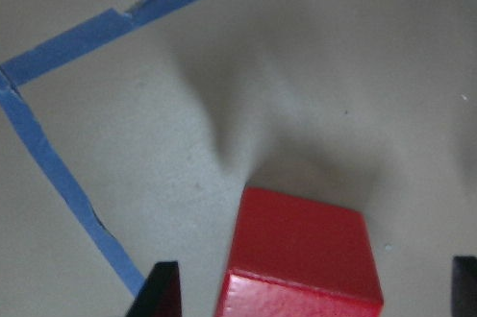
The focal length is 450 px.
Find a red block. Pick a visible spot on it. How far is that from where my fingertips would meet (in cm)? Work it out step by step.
Where the fingertips would meet: pixel (312, 268), depth ≈ 16.0 cm
Red block: pixel (302, 280), depth ≈ 13.9 cm
Ahead = object depth − fingertip depth = 13.9 − 16.0 = -2.1 cm
Right of the fingertips ≈ -0.5 cm
Down from the fingertips ≈ -0.4 cm
Straight-line distance = √(ahead² + right² + down²) = √((-2.1)² + (-0.5)² + (-0.4)²) = 2.2 cm
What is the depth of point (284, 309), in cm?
13.9
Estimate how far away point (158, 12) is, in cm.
15.4
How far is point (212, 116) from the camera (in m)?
0.168
